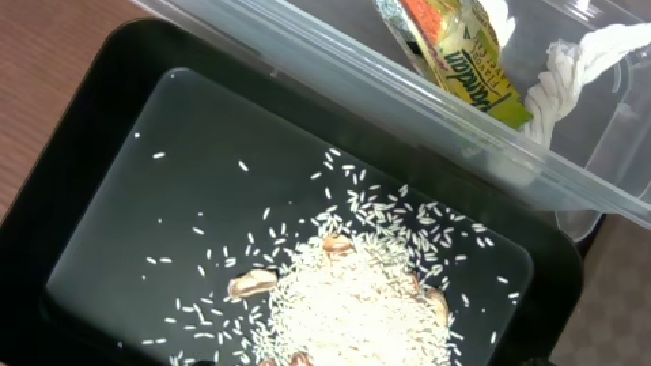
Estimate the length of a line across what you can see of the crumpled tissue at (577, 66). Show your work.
Real size ~ 3.2 cm
Endpoints: (552, 42), (592, 81)
Apparent size = sqrt((592 - 552)**2 + (81 - 42)**2) = 56 px
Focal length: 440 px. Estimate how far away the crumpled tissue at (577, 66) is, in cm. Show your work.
Distance from the camera = focal length * real size / apparent size = 440 * 3.2 / 56 = 25.1 cm
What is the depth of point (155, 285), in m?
0.254
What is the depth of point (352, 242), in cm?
25.6
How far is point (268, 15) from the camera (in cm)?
15.7
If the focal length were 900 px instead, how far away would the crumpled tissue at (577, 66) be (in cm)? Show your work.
Distance from the camera = focal length * real size / apparent size = 900 * 3.2 / 56 = 51.4 cm
